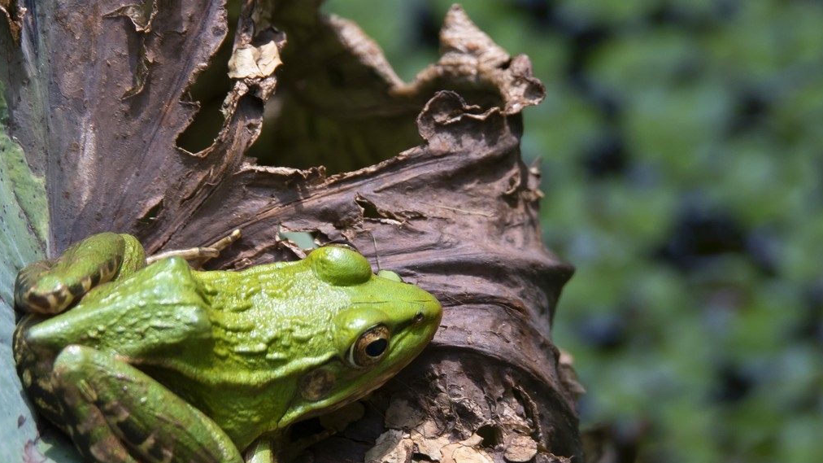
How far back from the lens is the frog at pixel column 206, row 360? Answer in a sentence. It's roughly 17 cm from the lens.
